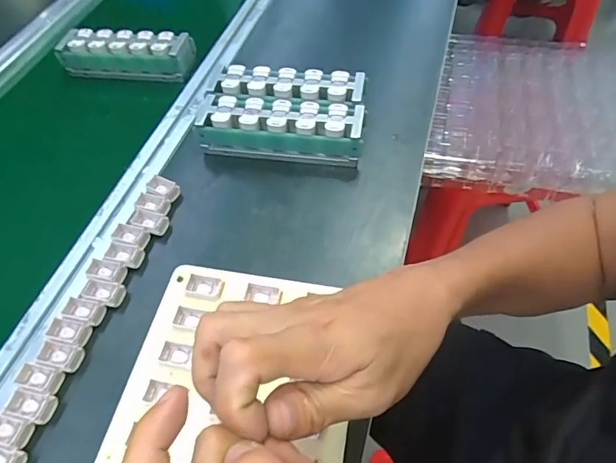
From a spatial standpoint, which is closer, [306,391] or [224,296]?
[306,391]

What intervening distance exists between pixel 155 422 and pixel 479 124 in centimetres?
78.4

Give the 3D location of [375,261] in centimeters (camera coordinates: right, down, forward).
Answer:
(6.8, 3.0, 43.1)

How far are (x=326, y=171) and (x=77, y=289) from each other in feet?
0.957

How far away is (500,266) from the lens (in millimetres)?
282

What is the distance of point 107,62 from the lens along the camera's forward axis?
0.629 meters

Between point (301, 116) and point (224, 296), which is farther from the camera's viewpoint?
point (301, 116)

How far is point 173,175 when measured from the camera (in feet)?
1.650

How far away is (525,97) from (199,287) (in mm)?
763

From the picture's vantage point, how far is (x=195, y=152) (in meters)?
0.518

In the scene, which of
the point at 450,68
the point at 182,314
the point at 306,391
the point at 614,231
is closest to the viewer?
the point at 306,391

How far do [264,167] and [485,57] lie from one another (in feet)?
2.146

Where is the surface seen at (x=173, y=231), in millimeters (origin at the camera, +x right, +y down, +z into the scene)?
(-148, 0, 468)

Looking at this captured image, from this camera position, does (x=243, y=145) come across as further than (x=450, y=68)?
No

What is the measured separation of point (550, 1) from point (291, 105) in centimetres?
173.7

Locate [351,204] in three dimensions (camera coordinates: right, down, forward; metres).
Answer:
(0.049, -0.030, 0.470)

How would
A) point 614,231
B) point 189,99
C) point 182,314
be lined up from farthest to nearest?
point 189,99
point 182,314
point 614,231

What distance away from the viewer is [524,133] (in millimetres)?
769

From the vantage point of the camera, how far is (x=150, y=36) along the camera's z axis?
623 millimetres

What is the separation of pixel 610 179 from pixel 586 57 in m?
0.322

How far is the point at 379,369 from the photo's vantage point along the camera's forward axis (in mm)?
208

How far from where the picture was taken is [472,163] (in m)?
0.756

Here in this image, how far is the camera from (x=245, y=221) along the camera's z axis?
0.460 metres
